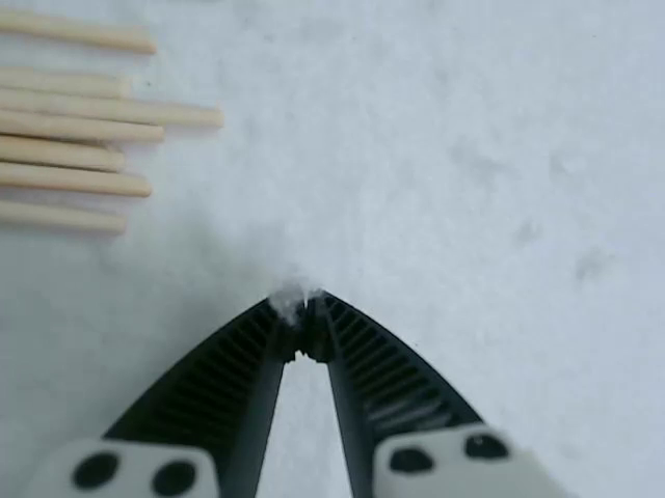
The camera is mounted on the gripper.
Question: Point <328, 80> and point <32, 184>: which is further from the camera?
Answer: Point <328, 80>.

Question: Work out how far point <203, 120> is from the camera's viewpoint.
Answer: 12.9 centimetres.

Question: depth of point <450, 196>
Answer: 15.3 centimetres.

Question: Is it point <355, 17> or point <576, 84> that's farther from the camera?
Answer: Point <576, 84>.

